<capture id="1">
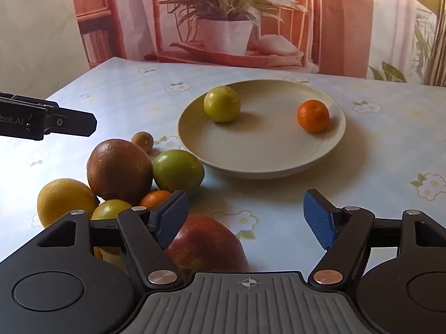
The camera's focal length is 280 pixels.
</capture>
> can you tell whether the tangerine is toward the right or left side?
right
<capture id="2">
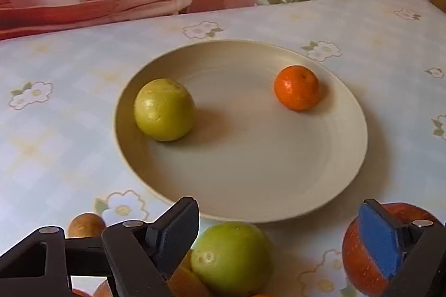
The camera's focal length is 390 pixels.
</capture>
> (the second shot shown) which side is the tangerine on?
right
